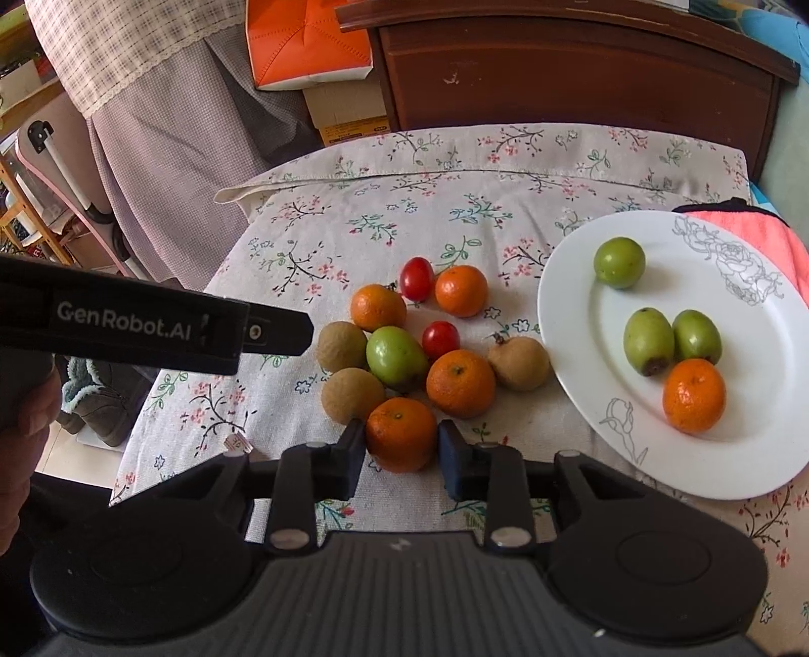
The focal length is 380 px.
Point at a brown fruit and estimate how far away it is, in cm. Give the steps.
Location: (352, 393)
Edge pixels: (329, 416), (371, 374)
Size in the image = √((371 − 329)² + (416 − 374)²) = 59 px
True size ≈ 2.8 cm
Distance from the camera = focal length × true size ÷ size in the image = 380 × 2.8 ÷ 59 = 18.0 cm
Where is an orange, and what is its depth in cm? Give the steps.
Location: (400, 429)
Edge pixels: (401, 397), (401, 472)
Size in the image = 472 − 397 = 75 px
True size ≈ 2.8 cm
Distance from the camera = focal length × true size ÷ size in the image = 380 × 2.8 ÷ 75 = 14.2 cm
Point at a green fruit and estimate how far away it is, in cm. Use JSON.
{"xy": [647, 334], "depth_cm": 14.8}
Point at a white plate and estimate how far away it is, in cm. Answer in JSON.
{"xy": [698, 265], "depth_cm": 19.0}
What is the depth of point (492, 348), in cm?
17.5
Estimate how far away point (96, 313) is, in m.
0.06
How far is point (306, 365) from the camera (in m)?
0.21
